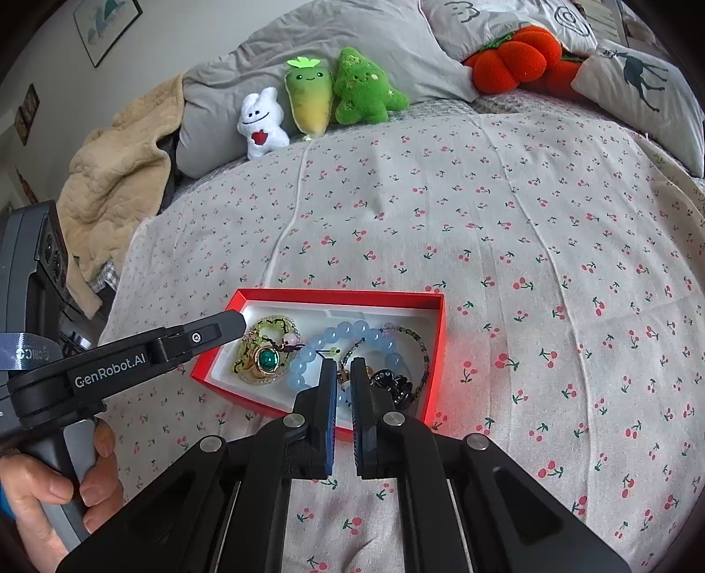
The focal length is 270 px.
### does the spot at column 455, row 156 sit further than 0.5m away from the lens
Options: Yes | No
No

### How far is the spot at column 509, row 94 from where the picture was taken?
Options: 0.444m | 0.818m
0.444m

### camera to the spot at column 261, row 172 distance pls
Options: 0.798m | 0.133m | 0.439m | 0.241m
0.439m

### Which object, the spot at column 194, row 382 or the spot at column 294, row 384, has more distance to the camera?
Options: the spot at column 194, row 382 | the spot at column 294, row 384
the spot at column 194, row 382

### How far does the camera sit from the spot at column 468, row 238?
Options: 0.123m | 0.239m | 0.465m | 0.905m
0.239m

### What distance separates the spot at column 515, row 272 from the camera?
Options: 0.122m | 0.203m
0.203m

